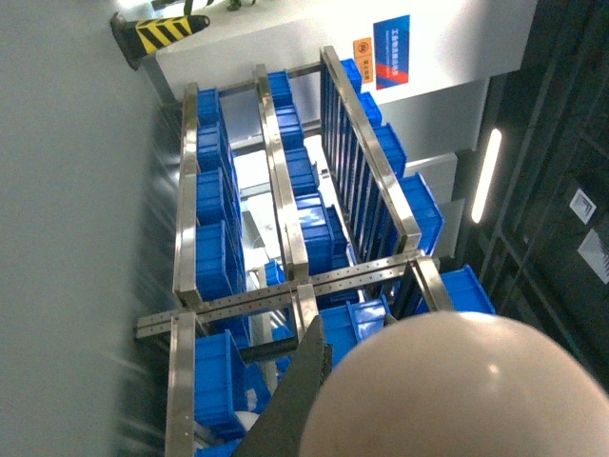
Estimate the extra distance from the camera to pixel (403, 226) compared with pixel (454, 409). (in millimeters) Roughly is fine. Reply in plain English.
Pixel (403, 226) is farther from the camera than pixel (454, 409) by 1792mm.
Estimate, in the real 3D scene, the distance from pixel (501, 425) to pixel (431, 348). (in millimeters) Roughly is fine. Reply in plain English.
The segment joining pixel (501, 425) and pixel (431, 348) has a length of 18mm.
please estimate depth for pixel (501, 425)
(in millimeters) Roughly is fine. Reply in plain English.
The range from the camera to pixel (501, 425) is 62mm.
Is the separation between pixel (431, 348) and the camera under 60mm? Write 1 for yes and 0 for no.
0
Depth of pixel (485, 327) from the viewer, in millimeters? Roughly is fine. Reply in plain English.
In camera coordinates, pixel (485, 327) has a depth of 77mm.
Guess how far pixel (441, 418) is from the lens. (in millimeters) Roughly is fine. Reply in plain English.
Along the camera's viewing axis, pixel (441, 418) is 64mm out.
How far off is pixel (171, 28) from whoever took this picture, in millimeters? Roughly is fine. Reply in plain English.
The z-distance from the camera to pixel (171, 28) is 2740mm.
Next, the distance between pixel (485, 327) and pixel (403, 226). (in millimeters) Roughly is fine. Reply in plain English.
The real-world distance between pixel (485, 327) and pixel (403, 226) is approximately 1825mm.
